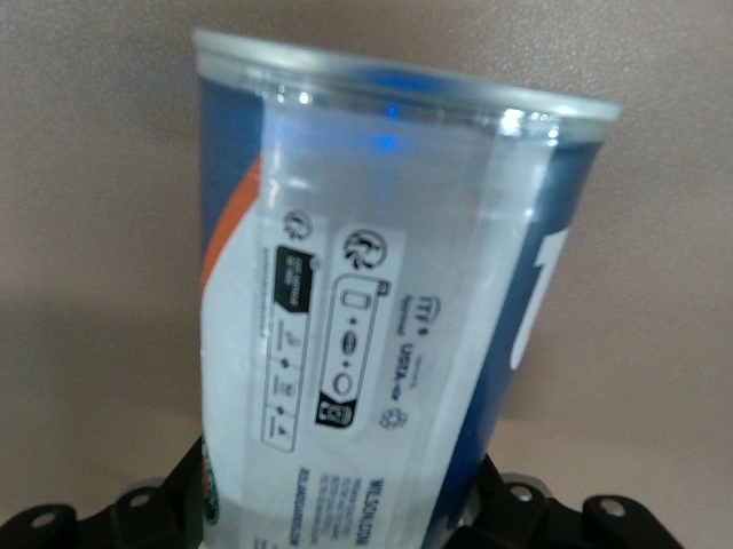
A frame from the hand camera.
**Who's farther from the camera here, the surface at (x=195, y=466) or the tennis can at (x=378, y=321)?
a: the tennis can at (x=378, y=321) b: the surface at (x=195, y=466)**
b: the surface at (x=195, y=466)

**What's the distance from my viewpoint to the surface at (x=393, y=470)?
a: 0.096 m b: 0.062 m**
a: 0.096 m

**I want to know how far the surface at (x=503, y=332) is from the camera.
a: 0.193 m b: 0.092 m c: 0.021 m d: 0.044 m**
b: 0.092 m

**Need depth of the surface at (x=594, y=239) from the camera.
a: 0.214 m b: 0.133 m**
b: 0.133 m

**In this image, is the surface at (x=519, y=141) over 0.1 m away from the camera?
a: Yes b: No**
b: No

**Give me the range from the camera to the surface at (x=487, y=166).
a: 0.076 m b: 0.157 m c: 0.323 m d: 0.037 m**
a: 0.076 m

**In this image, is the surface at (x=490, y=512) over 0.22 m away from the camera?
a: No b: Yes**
a: No

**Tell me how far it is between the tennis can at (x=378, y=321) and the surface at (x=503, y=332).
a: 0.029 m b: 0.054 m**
a: 0.029 m

